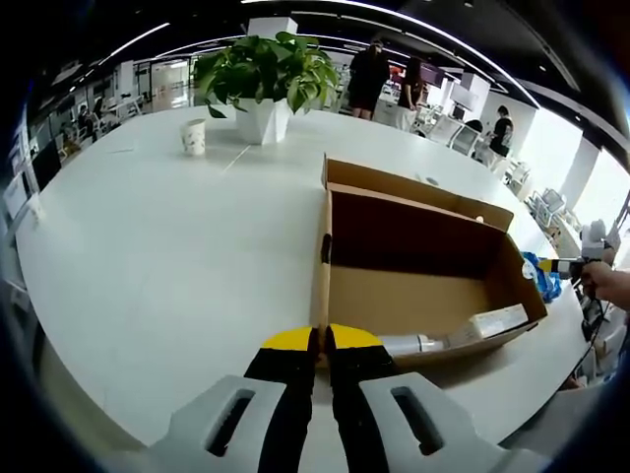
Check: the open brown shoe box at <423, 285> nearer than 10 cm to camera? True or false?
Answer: False.
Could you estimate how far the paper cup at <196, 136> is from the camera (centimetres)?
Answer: 38.5 cm.
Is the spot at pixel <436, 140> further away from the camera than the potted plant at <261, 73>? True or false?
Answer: True.
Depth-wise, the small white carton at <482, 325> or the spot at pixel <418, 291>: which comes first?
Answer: The small white carton at <482, 325>.
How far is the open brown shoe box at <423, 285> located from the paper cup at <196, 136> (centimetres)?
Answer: 54.3 cm.
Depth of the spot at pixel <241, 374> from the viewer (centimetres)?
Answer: 14.9 cm.
